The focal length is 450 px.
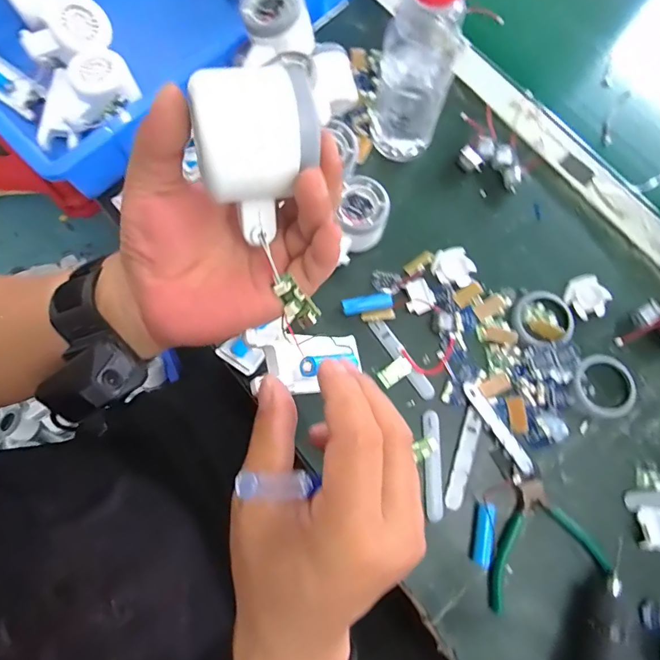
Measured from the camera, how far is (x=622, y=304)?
1.484ft

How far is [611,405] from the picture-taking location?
1.391 ft

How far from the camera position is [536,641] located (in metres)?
0.38

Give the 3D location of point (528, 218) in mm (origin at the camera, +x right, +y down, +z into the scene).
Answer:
(214, -121, 482)

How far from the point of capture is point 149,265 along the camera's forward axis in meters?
0.24

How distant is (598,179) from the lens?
486 mm

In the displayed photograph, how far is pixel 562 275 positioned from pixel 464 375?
0.16 metres

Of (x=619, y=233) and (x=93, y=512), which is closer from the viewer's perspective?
(x=93, y=512)

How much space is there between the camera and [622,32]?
66.9cm

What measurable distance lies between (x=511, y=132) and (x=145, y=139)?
0.41m

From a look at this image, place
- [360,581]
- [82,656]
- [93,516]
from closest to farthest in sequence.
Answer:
1. [360,581]
2. [82,656]
3. [93,516]

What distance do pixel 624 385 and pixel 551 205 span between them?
200mm

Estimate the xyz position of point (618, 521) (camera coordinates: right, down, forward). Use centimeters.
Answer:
(26.2, 17.4, 40.8)

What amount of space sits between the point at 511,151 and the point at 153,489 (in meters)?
0.51

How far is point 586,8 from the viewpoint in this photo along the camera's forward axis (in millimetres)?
670

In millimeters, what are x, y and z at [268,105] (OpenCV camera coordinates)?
(-28, -102, 202)

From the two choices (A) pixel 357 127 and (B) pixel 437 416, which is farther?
(A) pixel 357 127

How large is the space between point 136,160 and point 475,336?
34.2 cm

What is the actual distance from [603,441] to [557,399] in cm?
5.9

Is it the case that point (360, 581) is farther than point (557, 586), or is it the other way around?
point (557, 586)

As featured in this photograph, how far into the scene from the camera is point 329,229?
0.22 metres

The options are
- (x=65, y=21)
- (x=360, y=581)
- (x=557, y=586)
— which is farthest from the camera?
(x=65, y=21)

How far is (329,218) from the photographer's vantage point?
21.9 cm
